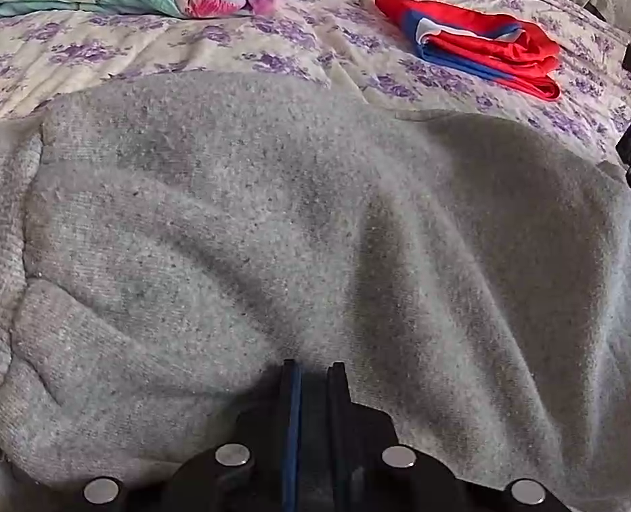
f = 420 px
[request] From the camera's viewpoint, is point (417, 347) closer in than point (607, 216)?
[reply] yes
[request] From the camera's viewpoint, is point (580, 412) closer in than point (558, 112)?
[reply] yes
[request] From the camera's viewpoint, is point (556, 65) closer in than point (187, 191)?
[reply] no
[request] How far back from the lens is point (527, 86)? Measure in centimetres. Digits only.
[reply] 43.2
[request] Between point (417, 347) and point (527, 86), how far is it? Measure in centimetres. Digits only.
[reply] 45.1
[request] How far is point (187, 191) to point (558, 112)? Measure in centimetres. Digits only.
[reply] 46.7
